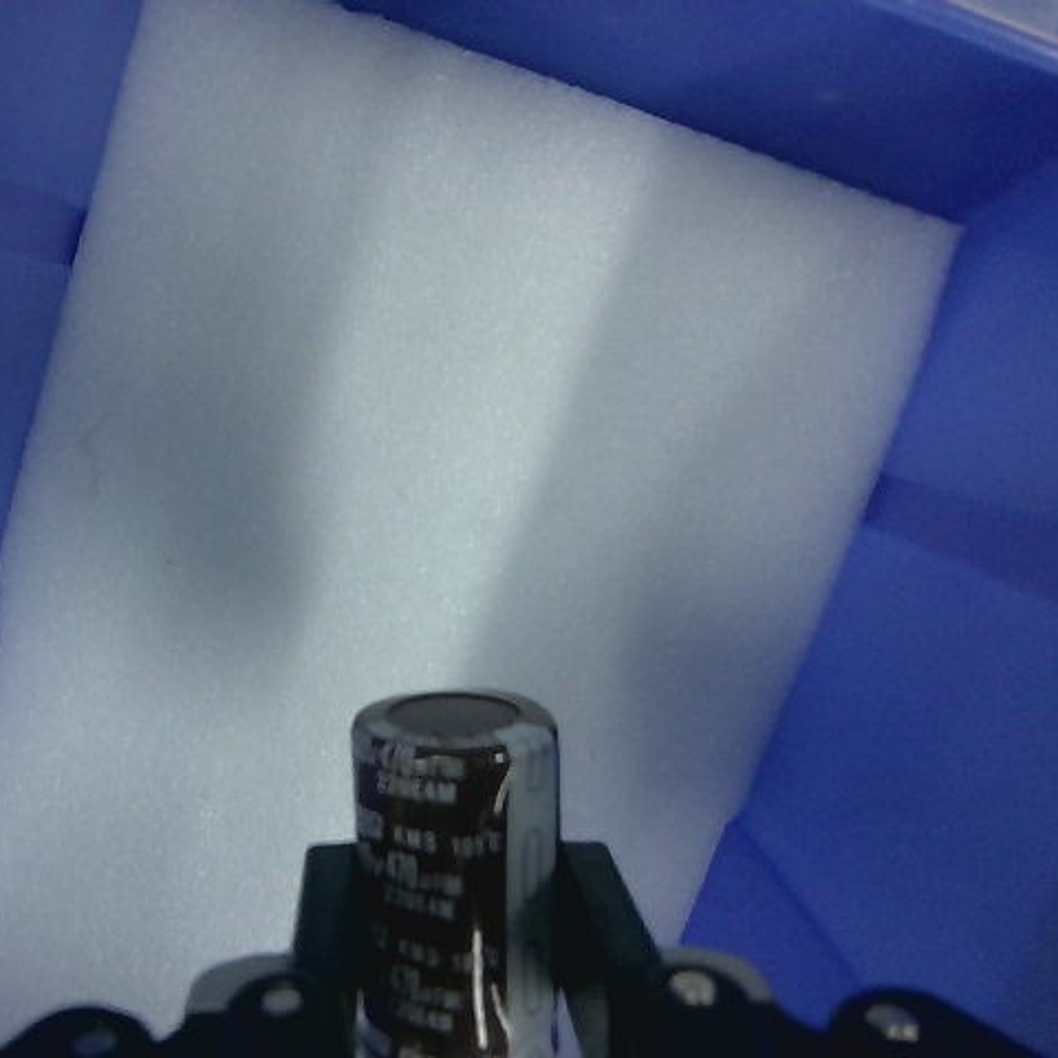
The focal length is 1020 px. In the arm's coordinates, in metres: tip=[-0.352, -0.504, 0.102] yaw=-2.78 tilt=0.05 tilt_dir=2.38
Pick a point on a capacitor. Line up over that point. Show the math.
Capacitor: at (455, 803)
Going straight down, the gripper lands at: (457, 905)
Error right in the image ≈ -0.003 m
Error up in the image ≈ 0.027 m
Image right, in the arm's axes = (cos(yaw), sin(yaw)) = (cos(-2.78), sin(-2.78)) = (-0.935, -0.354)
Image up, in the arm's axes = (-sin(yaw), cos(yaw)) = (0.354, -0.935)
Move = error right × image right + error up × image up = -0.003 × (-0.935, -0.354) + 0.027 × (0.354, -0.935) = (0.012, -0.024) m
Target = tip + move = (-0.352, -0.504) + (0.012, -0.024) = (-0.340, -0.528) m
Length of the move = √(0.012² + (-0.024)²) = 0.027 m
Already lined up (within 0.02 m)? 0.027 ≥ 0.02, so no
